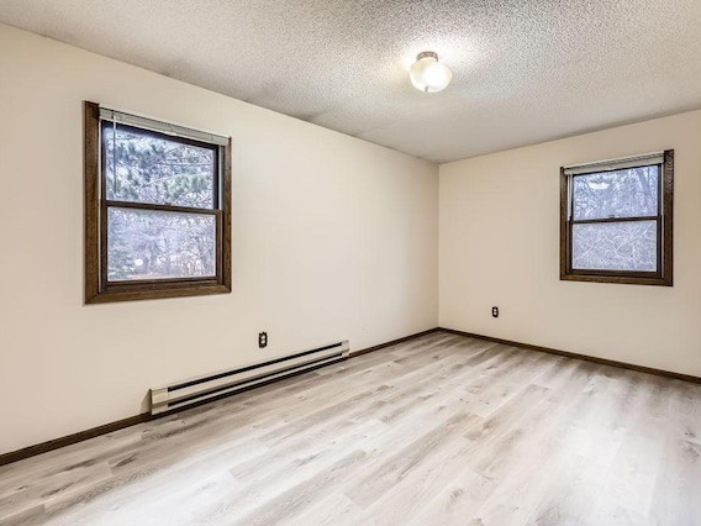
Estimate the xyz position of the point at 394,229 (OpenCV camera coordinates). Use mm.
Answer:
(552, -419, 4383)

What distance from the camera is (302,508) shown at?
1660mm

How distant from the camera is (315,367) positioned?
354cm

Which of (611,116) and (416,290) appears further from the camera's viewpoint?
(416,290)

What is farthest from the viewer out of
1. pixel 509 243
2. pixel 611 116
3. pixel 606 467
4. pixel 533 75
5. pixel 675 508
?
pixel 509 243

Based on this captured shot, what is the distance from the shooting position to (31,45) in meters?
2.12

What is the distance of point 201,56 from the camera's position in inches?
92.3

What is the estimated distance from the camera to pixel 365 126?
3.58 metres

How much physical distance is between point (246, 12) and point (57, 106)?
1313 millimetres

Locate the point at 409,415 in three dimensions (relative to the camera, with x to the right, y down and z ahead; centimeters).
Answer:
(43, 110, 254)

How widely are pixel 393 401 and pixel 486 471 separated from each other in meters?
0.97

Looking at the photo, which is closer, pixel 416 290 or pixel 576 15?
pixel 576 15

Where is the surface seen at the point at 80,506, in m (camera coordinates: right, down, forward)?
(-1.26, 1.14, 1.71)

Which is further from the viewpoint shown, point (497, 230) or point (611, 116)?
point (497, 230)

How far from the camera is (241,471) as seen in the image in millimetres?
1950

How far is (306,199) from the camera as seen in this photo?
11.4 feet

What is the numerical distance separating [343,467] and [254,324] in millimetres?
1527

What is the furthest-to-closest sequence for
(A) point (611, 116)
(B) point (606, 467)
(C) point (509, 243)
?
1. (C) point (509, 243)
2. (A) point (611, 116)
3. (B) point (606, 467)

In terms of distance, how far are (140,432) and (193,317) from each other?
0.82m

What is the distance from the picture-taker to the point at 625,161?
3.38 metres

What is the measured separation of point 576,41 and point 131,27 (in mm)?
2595

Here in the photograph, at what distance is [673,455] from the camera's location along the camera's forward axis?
1.99 metres

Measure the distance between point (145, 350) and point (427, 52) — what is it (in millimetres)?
2757
